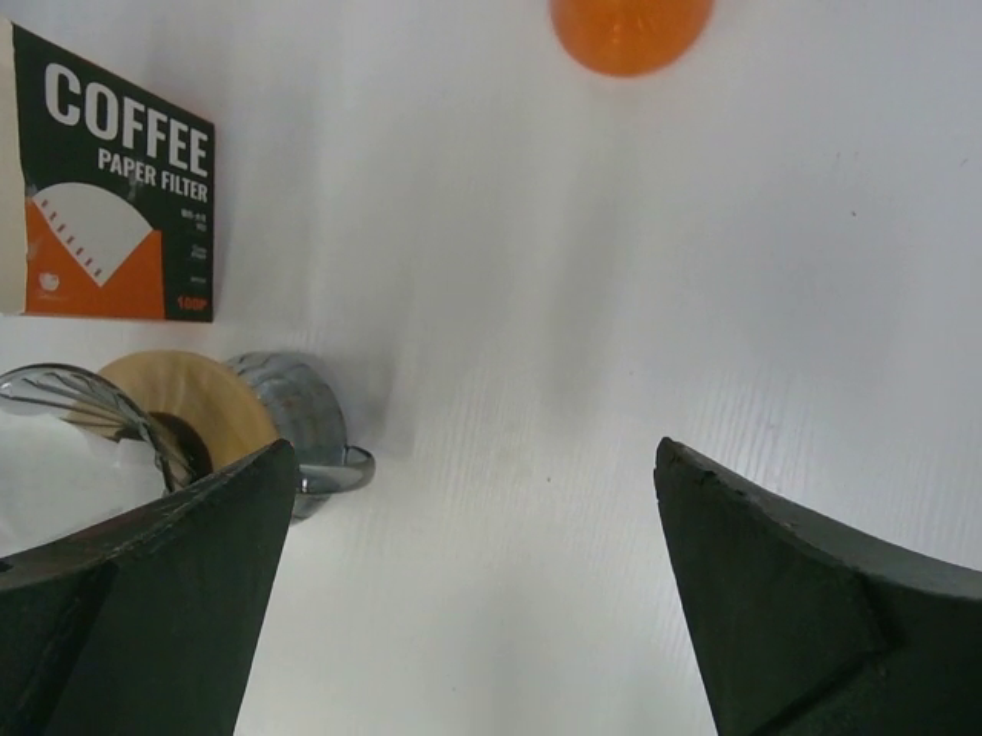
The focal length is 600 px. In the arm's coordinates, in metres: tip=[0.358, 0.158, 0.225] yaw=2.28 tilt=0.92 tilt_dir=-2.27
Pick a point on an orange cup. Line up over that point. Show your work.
Orange cup: at (629, 31)
Going straight down, the gripper lands at: (553, 420)
Offset right in the image ≈ 0.045 m
Offset up in the image ≈ 0.217 m
Image right, in the arm's axes = (cos(yaw), sin(yaw)) = (cos(2.28), sin(2.28)) = (-0.651, 0.759)
Image up, in the arm's axes = (-sin(yaw), cos(yaw)) = (-0.759, -0.651)
Move = offset right · image right + offset up · image up = 0.045 · (-0.651, 0.759) + 0.217 · (-0.759, -0.651) = (-0.194, -0.107) m
Target = tip + move = (0.358, 0.158) + (-0.194, -0.107) = (0.164, 0.051) m
Length of the move = √((-0.194)² + (-0.107)²) = 0.222 m
Already lined up (within 0.02 m)? 0.222 ≥ 0.02, so no
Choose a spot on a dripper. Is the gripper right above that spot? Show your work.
Dripper: at (192, 402)
Going straight down, the gripper lands at: (553, 420)
Offset right in the image ≈ -0.157 m
Offset up in the image ≈ 0.011 m
Image right, in the arm's axes = (cos(yaw), sin(yaw)) = (cos(2.28), sin(2.28)) = (-0.651, 0.759)
Image up, in the arm's axes = (-sin(yaw), cos(yaw)) = (-0.759, -0.651)
Move = offset right · image right + offset up · image up = -0.157 · (-0.651, 0.759) + 0.011 · (-0.759, -0.651) = (0.094, -0.126) m
Target = tip + move = (0.358, 0.158) + (0.094, -0.126) = (0.452, 0.032) m
Length of the move = √(0.094² + (-0.126)²) = 0.157 m
Lined up (within 0.02 m)? 0.157 ≥ 0.02, so no
